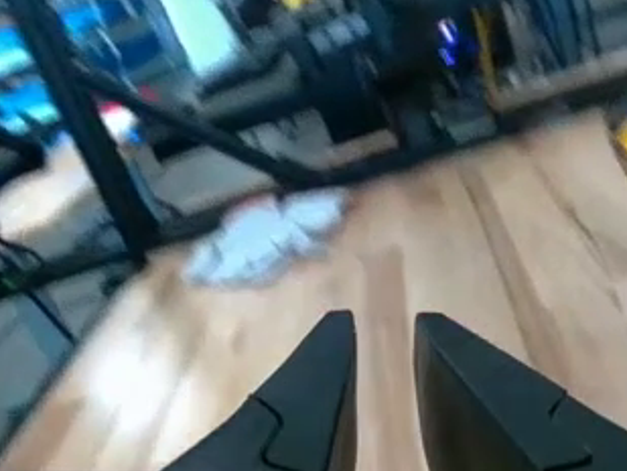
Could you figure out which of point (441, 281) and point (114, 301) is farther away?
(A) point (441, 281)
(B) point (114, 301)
B
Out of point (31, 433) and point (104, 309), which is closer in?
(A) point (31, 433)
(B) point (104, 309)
A
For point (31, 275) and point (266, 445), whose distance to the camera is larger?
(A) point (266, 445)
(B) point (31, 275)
B
